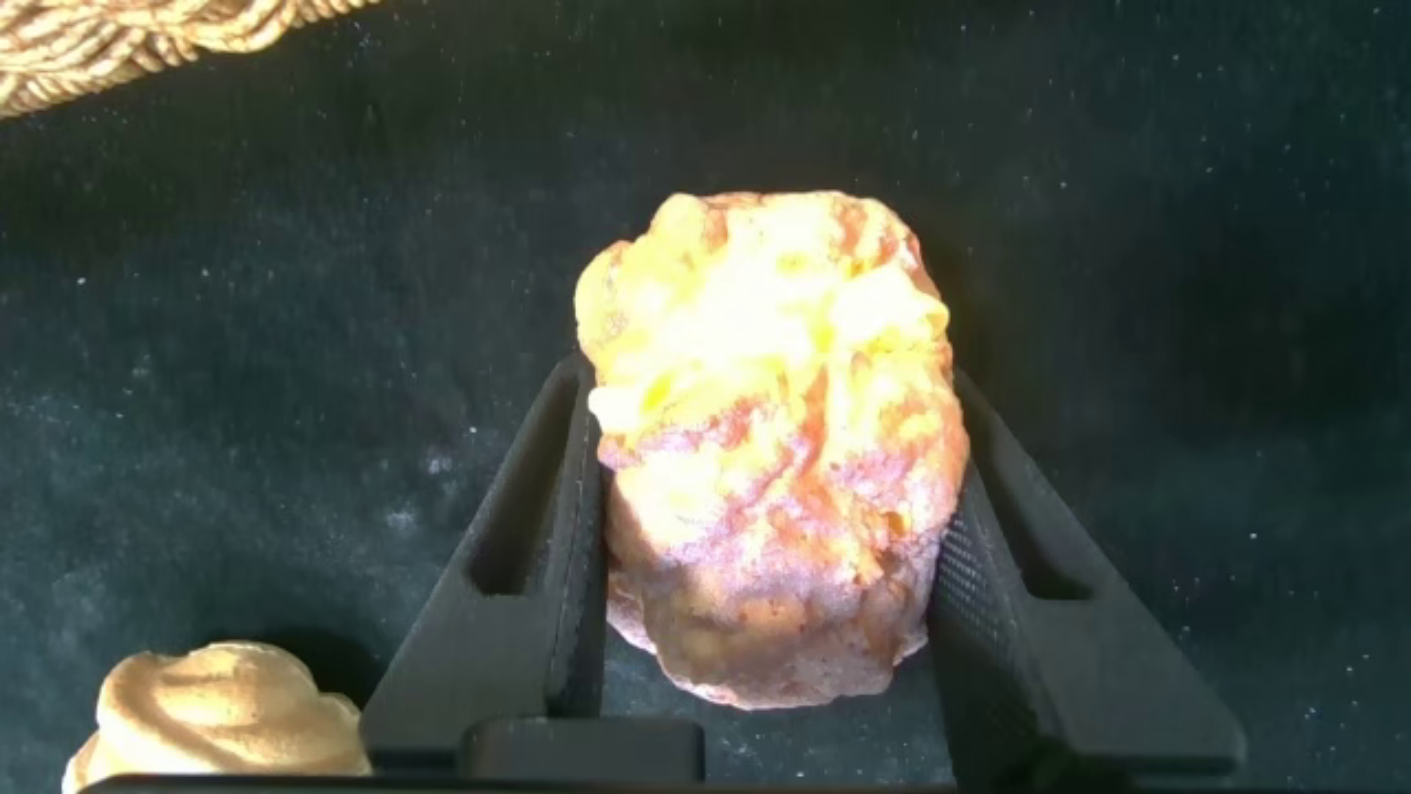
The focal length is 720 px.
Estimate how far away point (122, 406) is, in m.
0.144
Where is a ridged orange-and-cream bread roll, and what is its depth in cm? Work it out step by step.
Location: (761, 312)
Edge pixels: (751, 195), (807, 704)
Size in the image = sqrt((807 - 751)^2 + (704 - 195)^2) = 512 px
Real size ≈ 6.9 cm
Distance = focal length * real size / size in the image = 720 * 6.9 / 512 = 9.7 cm
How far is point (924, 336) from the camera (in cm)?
9.2
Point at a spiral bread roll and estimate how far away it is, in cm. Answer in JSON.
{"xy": [217, 709], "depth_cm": 14.0}
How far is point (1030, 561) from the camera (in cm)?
8.5
